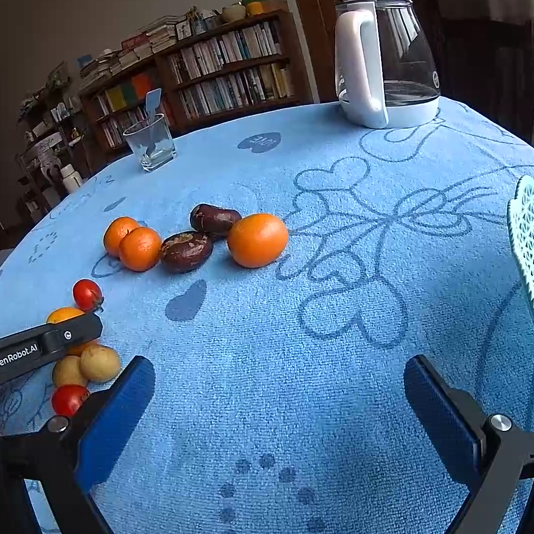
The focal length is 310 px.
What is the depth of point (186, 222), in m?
0.284
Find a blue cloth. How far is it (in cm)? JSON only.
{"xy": [278, 462], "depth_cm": 11.7}
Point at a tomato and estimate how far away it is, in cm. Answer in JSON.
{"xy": [87, 293], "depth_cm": 21.5}
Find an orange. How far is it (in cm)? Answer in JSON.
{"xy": [259, 237], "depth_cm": 19.9}
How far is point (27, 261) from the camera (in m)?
0.323
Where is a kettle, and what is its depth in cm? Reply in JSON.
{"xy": [386, 75], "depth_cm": 31.0}
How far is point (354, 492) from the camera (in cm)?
9.9
